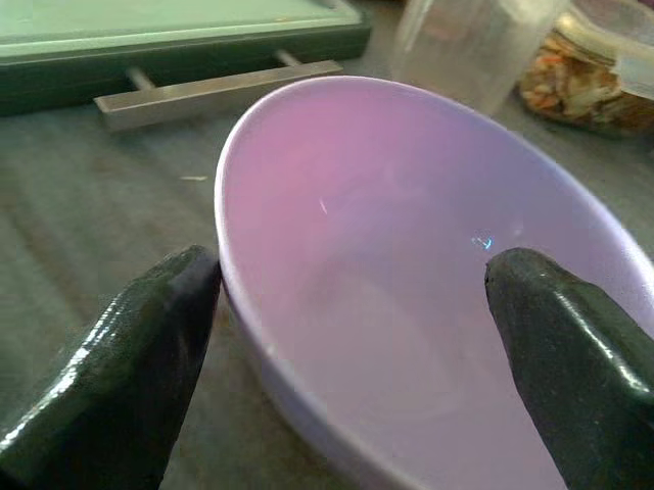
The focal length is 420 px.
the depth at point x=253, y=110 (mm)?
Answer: Estimated at 114 mm.
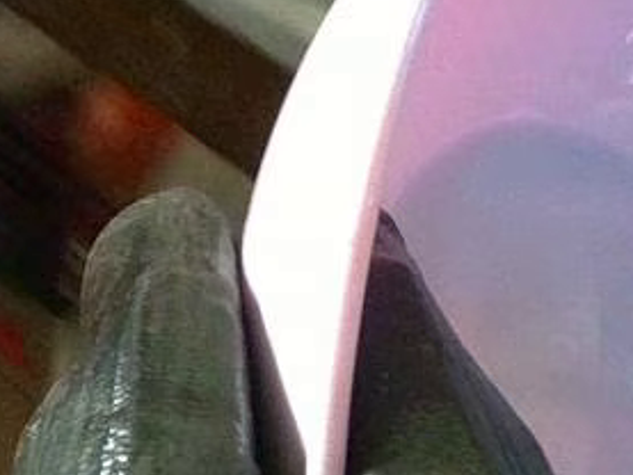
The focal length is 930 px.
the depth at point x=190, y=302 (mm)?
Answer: Estimated at 69 mm.
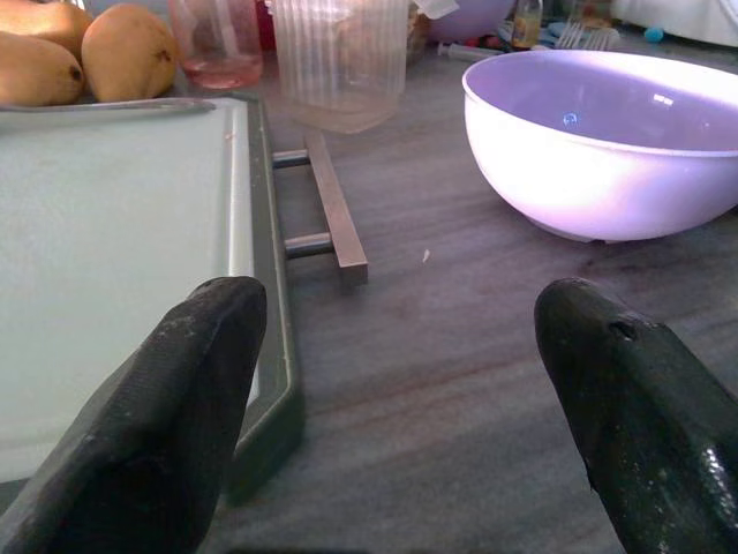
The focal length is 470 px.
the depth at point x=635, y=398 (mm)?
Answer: Estimated at 65 mm.
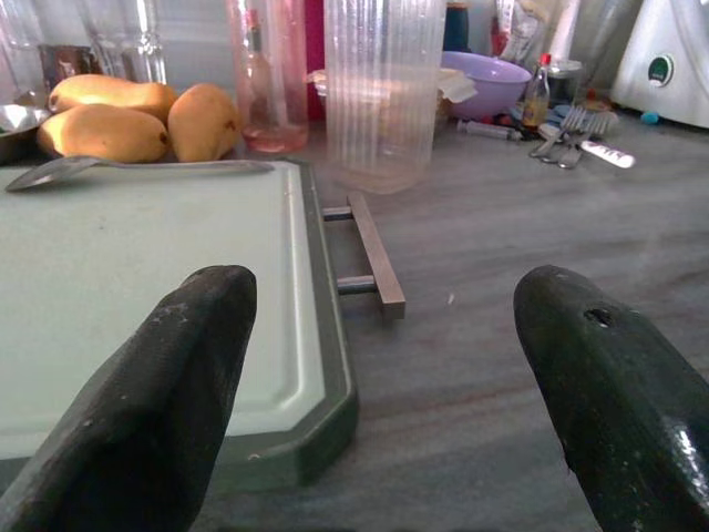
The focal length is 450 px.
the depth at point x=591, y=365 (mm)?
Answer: Estimated at 68 mm.
